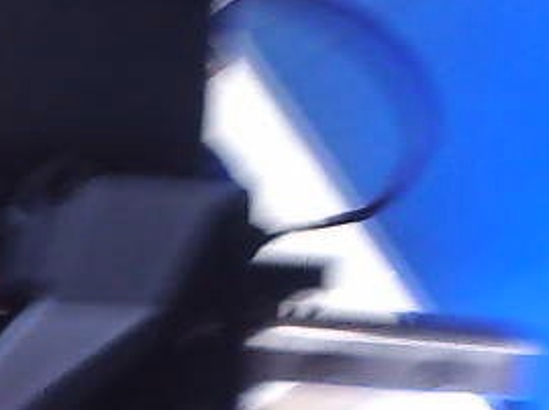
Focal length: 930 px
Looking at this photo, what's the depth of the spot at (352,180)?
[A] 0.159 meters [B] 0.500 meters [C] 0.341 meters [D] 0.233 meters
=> B
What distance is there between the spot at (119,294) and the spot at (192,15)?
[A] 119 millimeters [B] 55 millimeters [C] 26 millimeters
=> B
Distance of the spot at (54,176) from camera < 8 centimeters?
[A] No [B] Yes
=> A
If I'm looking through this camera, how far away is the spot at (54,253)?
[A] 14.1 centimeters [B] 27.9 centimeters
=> A
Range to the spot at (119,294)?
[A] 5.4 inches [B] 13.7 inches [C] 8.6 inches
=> A
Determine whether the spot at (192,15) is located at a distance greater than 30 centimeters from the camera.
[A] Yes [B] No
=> B
